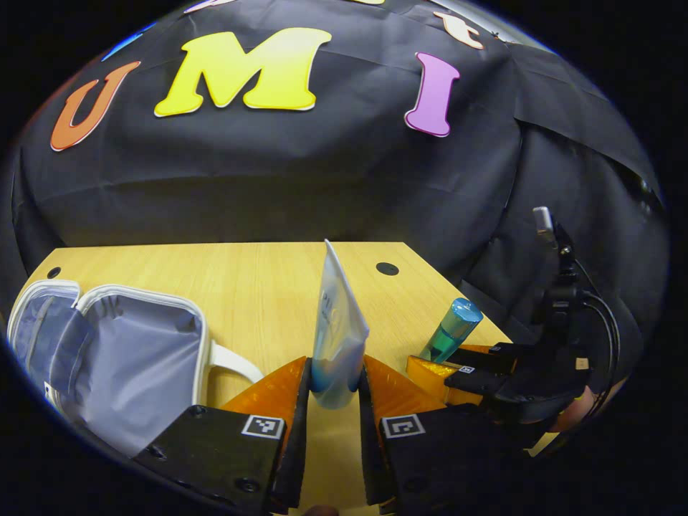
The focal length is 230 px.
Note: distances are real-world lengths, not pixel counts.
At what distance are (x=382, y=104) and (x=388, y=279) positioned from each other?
0.438 m

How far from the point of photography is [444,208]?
0.595 m

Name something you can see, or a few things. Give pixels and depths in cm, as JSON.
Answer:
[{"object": "light wooden table", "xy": [253, 286], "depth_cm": 36.6}]

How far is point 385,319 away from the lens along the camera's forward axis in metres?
0.351

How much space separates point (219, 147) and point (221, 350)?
393 mm

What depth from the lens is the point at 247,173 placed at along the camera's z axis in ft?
1.272

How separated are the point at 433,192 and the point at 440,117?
0.236 metres

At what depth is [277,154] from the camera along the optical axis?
38.7 centimetres

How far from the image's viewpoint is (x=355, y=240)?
1.863 ft

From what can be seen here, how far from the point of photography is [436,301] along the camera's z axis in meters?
0.409

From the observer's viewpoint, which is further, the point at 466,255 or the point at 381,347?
the point at 466,255

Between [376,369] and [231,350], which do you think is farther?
[231,350]

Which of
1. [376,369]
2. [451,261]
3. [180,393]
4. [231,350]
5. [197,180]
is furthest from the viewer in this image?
[451,261]

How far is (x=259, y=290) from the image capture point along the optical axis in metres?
0.360

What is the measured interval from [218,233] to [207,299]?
0.193m

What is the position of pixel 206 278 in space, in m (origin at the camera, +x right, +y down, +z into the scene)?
(-0.249, 0.041, 0.354)

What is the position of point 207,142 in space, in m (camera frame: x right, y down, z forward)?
(-0.257, -0.251, 0.319)

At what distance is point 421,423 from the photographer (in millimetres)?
56
